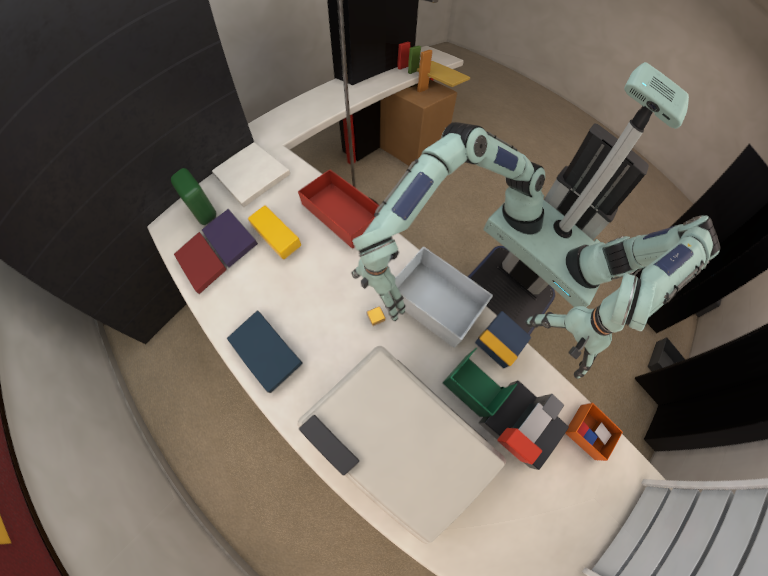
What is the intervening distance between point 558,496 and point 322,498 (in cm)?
121.5

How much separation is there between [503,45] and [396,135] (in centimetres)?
285.6

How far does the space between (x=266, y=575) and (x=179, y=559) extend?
58.1cm

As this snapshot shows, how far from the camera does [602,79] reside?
8.368ft

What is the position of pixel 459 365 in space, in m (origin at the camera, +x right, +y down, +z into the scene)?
(0.238, 0.244, 0.942)

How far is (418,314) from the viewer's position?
1045mm

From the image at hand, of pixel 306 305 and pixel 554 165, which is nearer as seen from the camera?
pixel 306 305

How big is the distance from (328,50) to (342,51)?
2268mm

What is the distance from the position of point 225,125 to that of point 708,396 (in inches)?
126.84

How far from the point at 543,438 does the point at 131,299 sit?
7.108 ft

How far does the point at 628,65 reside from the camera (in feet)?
7.049

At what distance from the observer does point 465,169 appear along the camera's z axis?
2429mm

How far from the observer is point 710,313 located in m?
1.691

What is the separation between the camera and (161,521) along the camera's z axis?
0.984 m

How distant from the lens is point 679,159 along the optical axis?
237.3cm

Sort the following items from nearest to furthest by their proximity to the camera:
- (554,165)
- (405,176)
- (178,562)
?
1. (405,176)
2. (178,562)
3. (554,165)

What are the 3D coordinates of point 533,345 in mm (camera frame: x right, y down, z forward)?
(954, 367, 1808)

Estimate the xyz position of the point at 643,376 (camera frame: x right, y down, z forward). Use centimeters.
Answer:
(181.7, 62.0, 158.5)

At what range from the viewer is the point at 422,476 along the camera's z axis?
0.689 meters

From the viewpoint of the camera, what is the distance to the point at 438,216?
7.242ft

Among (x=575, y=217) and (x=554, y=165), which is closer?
(x=575, y=217)

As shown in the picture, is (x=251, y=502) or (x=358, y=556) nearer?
(x=358, y=556)

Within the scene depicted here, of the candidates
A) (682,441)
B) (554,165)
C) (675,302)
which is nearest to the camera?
(682,441)
